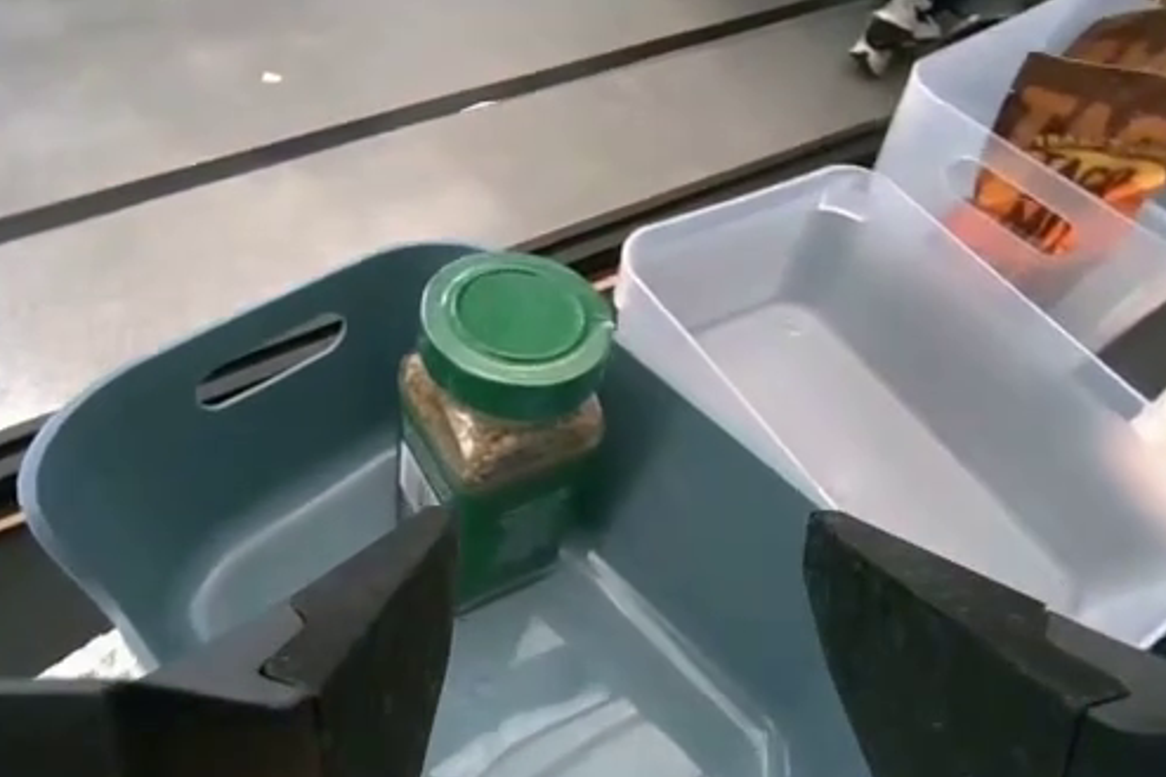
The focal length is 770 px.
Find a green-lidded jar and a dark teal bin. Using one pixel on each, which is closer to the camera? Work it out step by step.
Green-lidded jar: pixel (501, 369), depth ≈ 16.9 cm
Dark teal bin: pixel (643, 709), depth ≈ 23.5 cm
Compare the depths: 16.9 < 23.5
Closer to the camera: green-lidded jar
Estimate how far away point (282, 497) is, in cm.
25.2
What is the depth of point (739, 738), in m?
0.233
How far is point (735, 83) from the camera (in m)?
2.005
